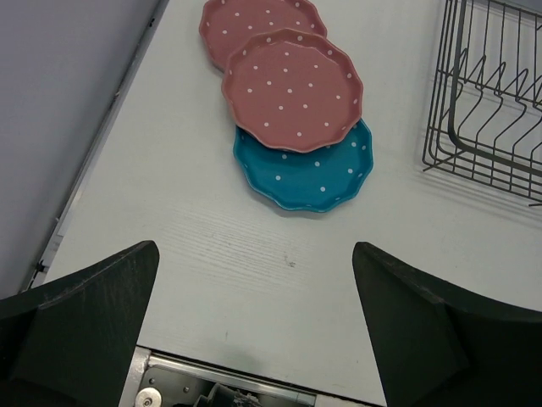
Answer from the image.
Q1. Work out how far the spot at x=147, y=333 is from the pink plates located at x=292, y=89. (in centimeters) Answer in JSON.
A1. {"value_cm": 36.5}

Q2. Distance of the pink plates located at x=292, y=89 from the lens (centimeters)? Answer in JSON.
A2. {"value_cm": 45.8}

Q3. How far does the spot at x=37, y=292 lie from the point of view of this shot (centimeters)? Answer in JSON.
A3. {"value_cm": 8.7}

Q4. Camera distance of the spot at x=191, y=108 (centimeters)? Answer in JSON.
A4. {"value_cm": 46.9}

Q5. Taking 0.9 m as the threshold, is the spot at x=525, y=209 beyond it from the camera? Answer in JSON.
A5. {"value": false}

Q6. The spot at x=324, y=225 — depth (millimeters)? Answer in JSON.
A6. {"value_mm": 444}

